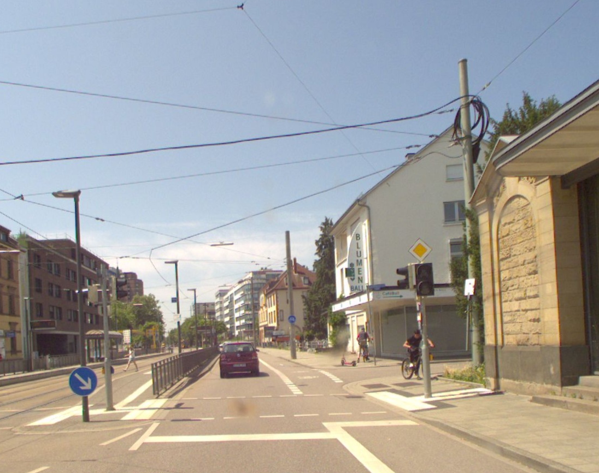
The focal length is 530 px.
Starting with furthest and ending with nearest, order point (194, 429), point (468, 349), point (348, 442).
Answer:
point (468, 349)
point (194, 429)
point (348, 442)

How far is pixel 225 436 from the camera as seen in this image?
26.2 ft

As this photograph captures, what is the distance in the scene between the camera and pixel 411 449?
23.1 ft

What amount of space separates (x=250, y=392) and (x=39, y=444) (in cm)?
805

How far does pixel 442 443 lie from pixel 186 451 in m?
3.61

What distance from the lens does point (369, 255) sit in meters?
35.0

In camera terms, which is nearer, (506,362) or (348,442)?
(348,442)

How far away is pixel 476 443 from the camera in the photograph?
7.46 metres

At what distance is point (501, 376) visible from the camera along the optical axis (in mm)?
12265

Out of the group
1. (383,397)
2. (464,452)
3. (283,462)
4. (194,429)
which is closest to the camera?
(283,462)

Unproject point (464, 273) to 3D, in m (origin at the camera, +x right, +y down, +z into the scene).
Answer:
(4.75, 1.18, 16.44)

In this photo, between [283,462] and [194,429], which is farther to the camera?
[194,429]

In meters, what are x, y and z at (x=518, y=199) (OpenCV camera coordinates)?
(4.45, -0.65, 12.06)

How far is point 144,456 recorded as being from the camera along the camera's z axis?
6.51m

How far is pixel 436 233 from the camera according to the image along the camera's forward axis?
1372 inches

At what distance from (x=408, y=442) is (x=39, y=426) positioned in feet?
22.9

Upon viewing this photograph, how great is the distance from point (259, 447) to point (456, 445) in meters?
2.72

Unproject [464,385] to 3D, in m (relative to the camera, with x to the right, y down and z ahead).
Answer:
(4.16, 3.81, 13.77)

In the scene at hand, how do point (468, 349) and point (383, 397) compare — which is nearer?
point (383, 397)

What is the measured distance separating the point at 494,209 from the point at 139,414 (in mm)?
9150

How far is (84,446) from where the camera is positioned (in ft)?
23.8

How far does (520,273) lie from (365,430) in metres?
5.30

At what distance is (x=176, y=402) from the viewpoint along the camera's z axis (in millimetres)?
12630
